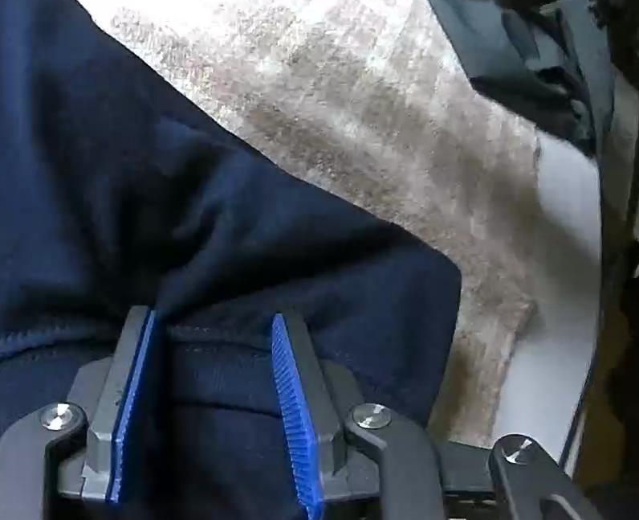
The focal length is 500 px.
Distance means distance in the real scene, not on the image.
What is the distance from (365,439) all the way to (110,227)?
0.08 metres

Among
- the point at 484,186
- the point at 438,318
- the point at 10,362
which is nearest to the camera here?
the point at 10,362

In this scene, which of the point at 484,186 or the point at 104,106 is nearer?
the point at 104,106

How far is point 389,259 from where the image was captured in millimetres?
143

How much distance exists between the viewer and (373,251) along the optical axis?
0.14m

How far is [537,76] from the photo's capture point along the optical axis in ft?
0.78

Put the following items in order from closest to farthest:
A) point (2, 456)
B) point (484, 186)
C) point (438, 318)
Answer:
point (2, 456) → point (438, 318) → point (484, 186)

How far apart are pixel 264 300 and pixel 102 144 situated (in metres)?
0.06

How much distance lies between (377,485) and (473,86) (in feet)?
0.69

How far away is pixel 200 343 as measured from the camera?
12.0 centimetres

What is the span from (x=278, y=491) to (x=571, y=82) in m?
0.26

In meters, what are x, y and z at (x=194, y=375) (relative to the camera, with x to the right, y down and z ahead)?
(-0.030, 0.029, 0.117)

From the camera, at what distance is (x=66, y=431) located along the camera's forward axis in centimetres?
6.6

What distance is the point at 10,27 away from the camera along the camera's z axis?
10.5 centimetres

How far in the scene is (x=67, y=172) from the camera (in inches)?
4.22

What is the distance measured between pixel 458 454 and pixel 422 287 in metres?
0.07

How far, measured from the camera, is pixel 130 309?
10.7 cm

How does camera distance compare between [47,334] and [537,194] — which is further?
[537,194]

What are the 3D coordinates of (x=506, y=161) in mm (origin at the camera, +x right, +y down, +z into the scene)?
(90, -43, 220)

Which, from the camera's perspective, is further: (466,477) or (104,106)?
(104,106)

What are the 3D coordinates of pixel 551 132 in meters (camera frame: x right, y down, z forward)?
(0.133, -0.065, 0.250)

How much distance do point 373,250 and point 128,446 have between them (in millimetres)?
90

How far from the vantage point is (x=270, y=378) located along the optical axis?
0.12 meters
